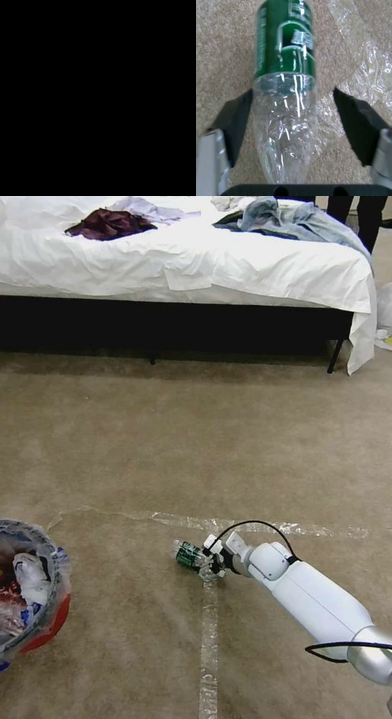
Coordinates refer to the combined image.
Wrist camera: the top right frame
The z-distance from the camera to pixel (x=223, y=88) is 17 cm.
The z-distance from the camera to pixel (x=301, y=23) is 12 cm.
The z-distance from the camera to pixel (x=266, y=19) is 12 cm.
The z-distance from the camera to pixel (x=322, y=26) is 20 cm.
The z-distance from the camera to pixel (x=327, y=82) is 18 cm.
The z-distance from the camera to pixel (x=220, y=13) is 18 cm.
